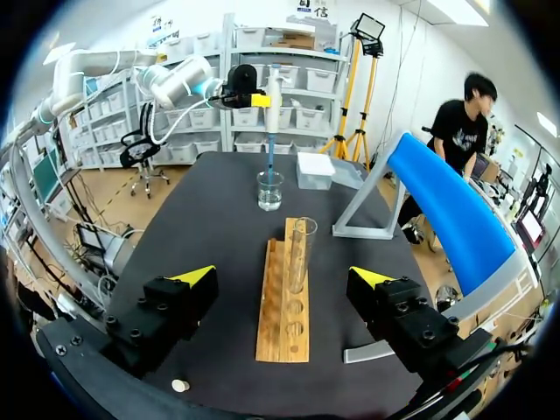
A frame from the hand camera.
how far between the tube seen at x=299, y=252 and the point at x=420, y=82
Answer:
116.7 inches.
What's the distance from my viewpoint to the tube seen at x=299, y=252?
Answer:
6.9 inches.
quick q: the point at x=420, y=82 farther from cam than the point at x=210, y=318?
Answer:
Yes.
